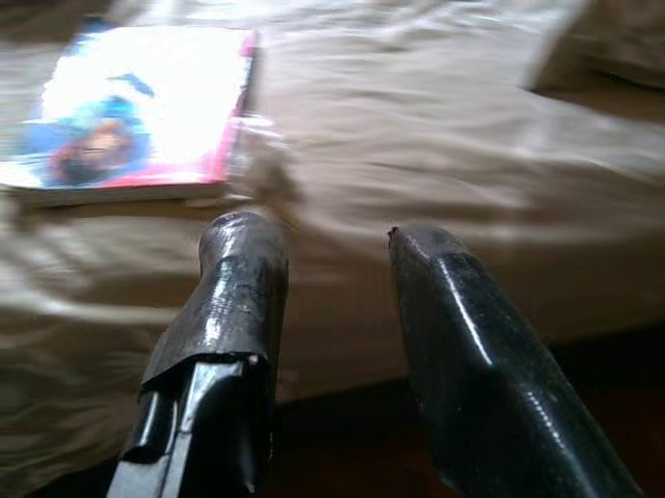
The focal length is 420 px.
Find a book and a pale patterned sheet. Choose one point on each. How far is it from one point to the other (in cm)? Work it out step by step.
Book: at (139, 108), depth ≈ 31.6 cm
Pale patterned sheet: at (402, 108), depth ≈ 33.9 cm
Offset across the image ≈ 20.4 cm
Depth offset = 33.9 - 31.6 = 2.3 cm
Total distance = √(offset across the image² + depth offset²) = √(20.4² + 2.3²) = 20.5 cm
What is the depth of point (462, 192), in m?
0.296
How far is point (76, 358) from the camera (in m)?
0.259
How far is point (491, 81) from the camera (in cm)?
36.1
